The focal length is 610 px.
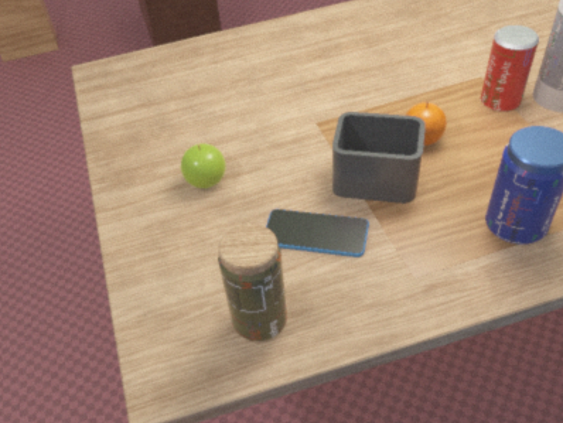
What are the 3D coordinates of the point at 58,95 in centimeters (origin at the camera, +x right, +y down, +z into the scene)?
(-81.0, -42.0, 222.9)

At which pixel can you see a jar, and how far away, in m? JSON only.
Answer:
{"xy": [253, 282], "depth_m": 0.661}

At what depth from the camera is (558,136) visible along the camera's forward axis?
0.768 metres

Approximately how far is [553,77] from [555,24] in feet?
0.261

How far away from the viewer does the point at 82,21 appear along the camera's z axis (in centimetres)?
258.8

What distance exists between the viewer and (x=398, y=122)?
0.910m

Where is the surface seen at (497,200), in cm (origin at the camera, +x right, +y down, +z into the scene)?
(28.3, -1.4, 81.1)

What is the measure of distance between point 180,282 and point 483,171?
1.587ft

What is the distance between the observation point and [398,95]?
1085mm

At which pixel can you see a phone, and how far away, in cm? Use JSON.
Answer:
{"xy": [318, 232], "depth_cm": 86.3}

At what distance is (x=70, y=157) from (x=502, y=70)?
1439 millimetres

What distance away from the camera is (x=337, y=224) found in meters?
0.872

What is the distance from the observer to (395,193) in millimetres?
891

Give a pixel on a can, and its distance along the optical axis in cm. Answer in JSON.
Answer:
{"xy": [508, 67], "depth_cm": 97.1}

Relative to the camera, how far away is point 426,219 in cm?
87.7

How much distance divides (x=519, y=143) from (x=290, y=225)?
0.318 m

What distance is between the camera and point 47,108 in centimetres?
217.9
